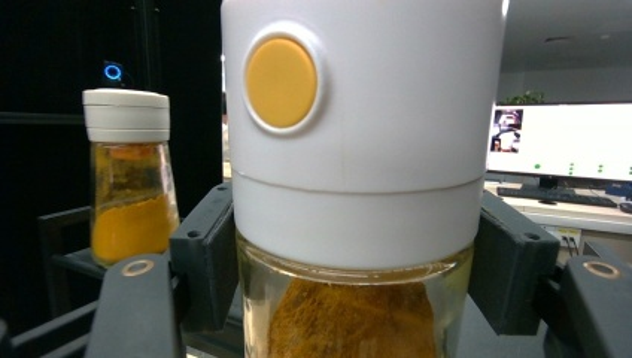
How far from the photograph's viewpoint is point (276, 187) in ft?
0.203

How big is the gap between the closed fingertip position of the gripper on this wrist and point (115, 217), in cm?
17.9

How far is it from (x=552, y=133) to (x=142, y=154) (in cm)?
207.9

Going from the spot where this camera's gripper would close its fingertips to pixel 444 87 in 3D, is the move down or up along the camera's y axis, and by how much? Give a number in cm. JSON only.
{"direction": "up", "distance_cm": 2.2}

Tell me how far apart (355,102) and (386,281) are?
0.034 metres

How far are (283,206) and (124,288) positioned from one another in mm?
35

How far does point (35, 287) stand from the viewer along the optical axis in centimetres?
105.6

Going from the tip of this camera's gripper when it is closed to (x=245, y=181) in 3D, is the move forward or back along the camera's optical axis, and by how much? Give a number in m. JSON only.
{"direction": "back", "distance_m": 0.044}

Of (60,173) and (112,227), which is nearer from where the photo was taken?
(112,227)

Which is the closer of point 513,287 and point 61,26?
point 513,287

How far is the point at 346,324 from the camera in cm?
6.5

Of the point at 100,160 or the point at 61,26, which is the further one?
the point at 61,26

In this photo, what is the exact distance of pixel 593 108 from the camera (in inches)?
66.63

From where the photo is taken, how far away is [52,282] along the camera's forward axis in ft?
0.796

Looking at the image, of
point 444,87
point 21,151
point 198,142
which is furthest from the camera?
point 198,142

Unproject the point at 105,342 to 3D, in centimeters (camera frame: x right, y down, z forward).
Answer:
(-3.3, 2.6, 5.1)

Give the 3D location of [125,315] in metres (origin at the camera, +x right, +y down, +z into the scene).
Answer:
(-0.033, 0.024, 0.056)

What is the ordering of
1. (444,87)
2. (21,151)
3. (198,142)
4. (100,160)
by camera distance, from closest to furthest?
(444,87), (100,160), (21,151), (198,142)

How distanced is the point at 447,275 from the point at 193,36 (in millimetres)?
1464

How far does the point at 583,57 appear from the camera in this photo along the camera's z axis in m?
4.383

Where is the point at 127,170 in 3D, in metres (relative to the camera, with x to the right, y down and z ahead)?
(-0.126, -0.006, 0.217)

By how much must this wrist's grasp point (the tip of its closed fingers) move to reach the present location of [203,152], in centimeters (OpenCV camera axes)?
(-48.3, -11.7, 125.7)

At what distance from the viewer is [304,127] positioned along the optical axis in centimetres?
5.6

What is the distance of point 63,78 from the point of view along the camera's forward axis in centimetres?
106.8

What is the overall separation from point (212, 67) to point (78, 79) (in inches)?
18.21

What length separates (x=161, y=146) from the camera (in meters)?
0.231

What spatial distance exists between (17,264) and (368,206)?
1.365 metres
